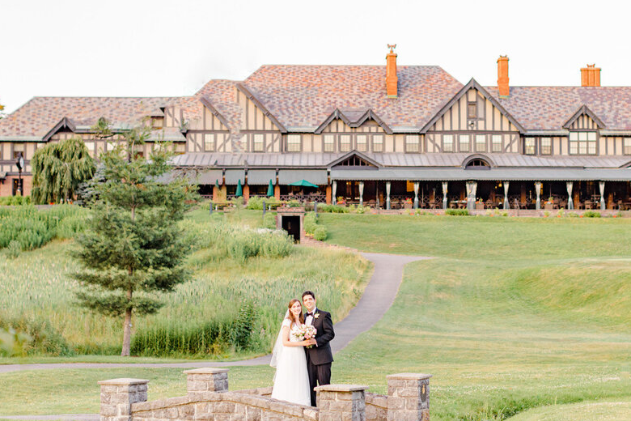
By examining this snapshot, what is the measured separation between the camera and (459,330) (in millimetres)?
28150

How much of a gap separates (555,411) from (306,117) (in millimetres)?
49926

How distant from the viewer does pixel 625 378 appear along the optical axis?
18.6 meters

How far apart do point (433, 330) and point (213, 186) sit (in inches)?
1362

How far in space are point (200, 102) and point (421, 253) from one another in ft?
85.6

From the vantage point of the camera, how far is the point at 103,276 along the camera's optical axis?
2556cm

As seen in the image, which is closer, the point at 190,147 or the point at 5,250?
the point at 5,250

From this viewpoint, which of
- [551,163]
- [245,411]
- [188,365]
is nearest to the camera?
[245,411]

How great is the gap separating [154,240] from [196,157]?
119 ft

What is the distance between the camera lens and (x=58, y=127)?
68.3m

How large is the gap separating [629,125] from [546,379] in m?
49.2

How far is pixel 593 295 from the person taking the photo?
31923 millimetres

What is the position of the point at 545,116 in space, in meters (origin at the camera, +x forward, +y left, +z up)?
(64.49, -16.70, 6.78)

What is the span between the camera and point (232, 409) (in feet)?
43.6

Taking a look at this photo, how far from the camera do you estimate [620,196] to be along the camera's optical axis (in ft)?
203

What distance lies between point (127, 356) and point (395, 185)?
3883 cm

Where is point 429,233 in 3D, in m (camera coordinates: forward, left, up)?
(47.32, -6.05, -1.22)

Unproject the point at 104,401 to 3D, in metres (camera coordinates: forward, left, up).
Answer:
(14.03, 3.23, -2.92)

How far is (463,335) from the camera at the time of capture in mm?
27025

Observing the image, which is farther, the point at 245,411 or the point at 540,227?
the point at 540,227

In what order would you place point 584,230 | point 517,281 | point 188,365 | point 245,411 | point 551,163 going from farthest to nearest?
point 551,163 > point 584,230 > point 517,281 > point 188,365 > point 245,411

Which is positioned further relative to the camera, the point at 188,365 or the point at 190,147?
the point at 190,147

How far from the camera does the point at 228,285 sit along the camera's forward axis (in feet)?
102
